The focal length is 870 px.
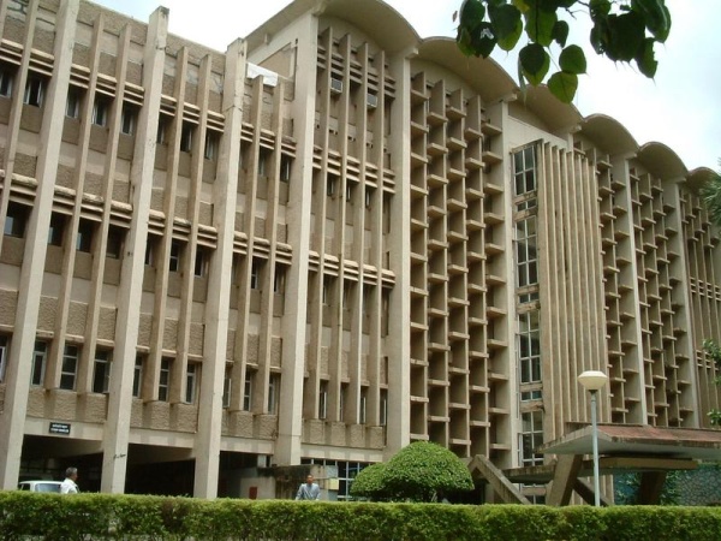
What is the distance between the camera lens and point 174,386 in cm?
2736

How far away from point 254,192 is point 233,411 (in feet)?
25.0

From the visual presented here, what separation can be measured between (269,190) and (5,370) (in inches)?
442

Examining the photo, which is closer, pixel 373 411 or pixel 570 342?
pixel 373 411

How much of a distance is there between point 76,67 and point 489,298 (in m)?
20.1

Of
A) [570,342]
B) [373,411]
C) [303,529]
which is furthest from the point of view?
[570,342]

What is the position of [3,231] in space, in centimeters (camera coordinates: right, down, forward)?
(-1018, -111, 2478)

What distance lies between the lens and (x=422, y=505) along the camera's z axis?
50.3ft

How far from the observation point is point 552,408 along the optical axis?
35844mm

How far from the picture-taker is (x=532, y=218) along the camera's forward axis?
3906cm

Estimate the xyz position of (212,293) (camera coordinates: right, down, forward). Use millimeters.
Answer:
(-4925, 778, 28891)

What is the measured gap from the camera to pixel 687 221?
166 ft

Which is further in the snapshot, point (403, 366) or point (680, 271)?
point (680, 271)

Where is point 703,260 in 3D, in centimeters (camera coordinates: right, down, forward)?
(2005, -60, 5088)

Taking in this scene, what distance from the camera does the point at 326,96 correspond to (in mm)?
33656

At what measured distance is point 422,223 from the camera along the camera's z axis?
116 feet

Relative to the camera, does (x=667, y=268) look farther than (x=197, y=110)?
Yes

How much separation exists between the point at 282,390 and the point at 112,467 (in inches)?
267

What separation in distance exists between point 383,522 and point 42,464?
17.8 m

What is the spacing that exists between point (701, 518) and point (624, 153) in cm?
3198

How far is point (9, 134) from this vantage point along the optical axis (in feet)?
83.8

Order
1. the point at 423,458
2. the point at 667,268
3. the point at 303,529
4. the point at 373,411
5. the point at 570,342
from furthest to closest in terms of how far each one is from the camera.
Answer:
1. the point at 667,268
2. the point at 570,342
3. the point at 373,411
4. the point at 423,458
5. the point at 303,529

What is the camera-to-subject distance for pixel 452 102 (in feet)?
129
